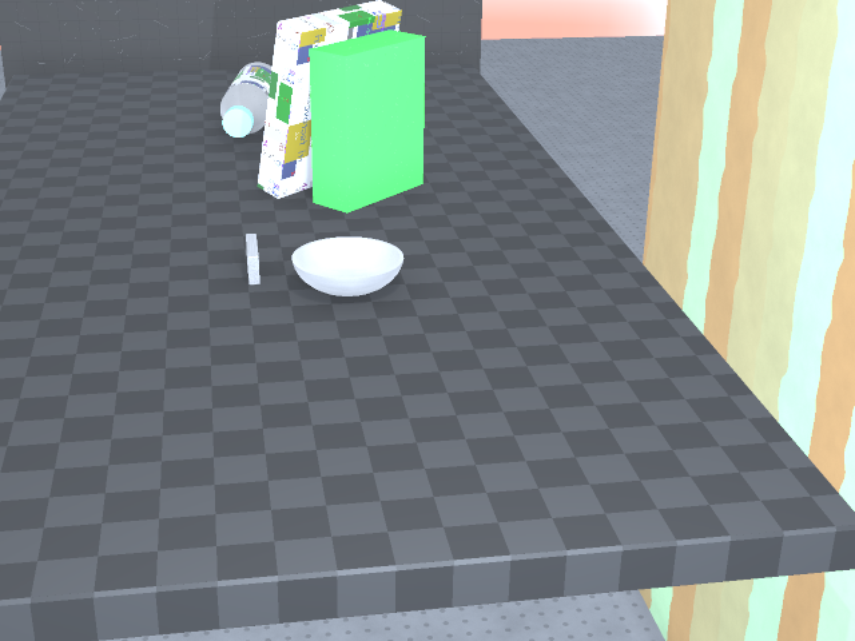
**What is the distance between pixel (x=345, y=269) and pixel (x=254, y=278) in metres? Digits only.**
0.07

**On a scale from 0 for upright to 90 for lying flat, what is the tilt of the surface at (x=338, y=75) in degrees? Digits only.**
0

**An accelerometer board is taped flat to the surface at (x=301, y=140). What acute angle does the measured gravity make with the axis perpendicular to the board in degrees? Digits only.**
78

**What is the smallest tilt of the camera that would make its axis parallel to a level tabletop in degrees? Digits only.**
25

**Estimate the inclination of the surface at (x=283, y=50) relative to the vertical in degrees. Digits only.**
0

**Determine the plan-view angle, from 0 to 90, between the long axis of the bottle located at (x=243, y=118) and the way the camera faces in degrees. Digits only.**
1

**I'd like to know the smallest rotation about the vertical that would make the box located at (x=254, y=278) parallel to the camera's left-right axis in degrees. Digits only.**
81

